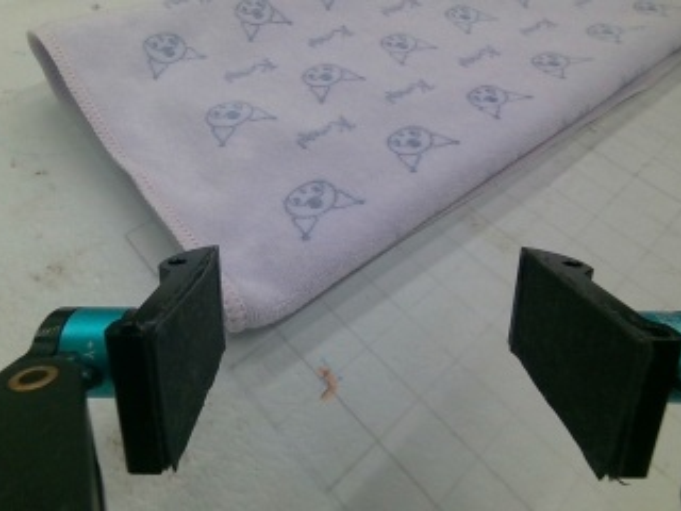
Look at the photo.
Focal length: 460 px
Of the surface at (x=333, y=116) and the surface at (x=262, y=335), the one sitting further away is the surface at (x=333, y=116).
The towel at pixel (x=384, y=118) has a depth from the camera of eight inches.
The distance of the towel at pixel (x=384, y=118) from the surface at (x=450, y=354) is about four inches.
